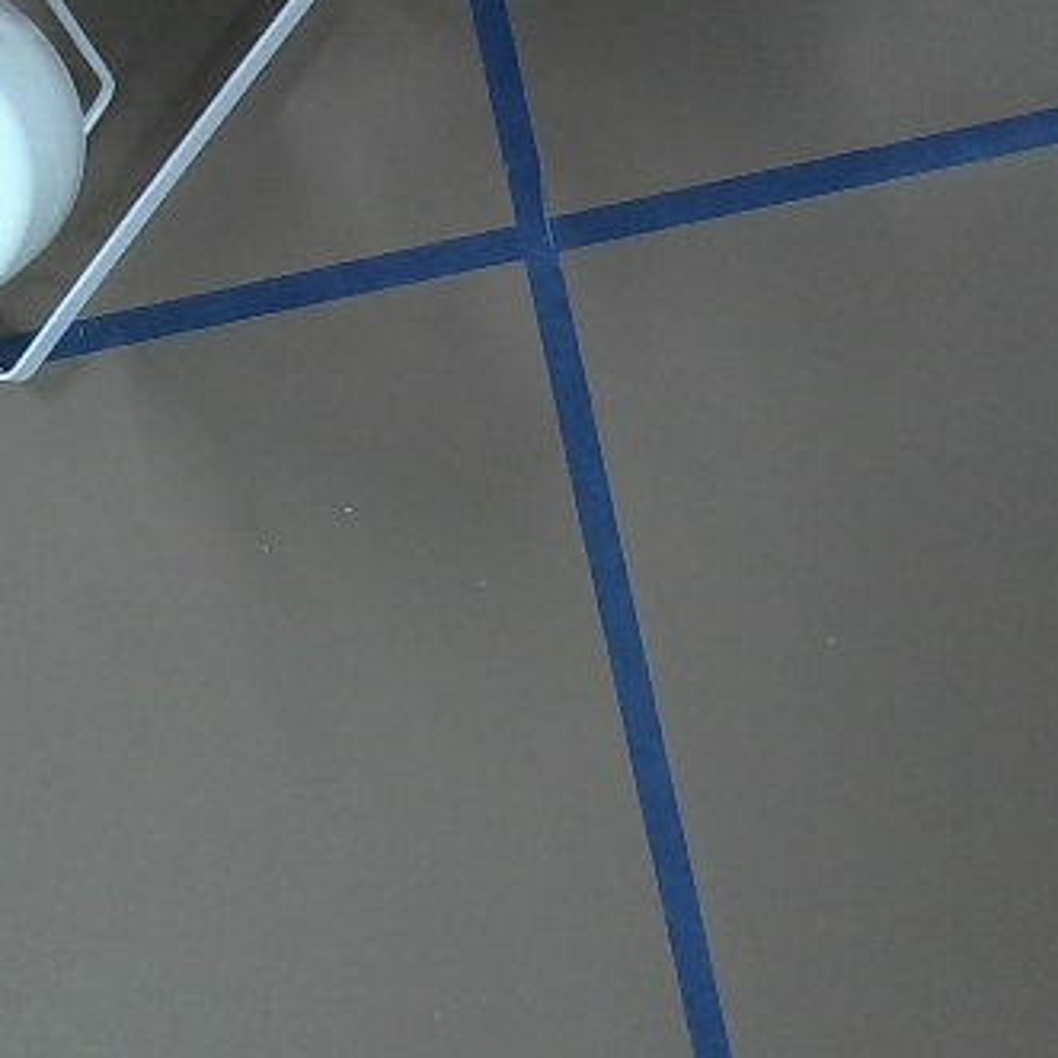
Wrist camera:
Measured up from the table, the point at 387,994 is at 0.0cm.
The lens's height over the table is 41.3cm.
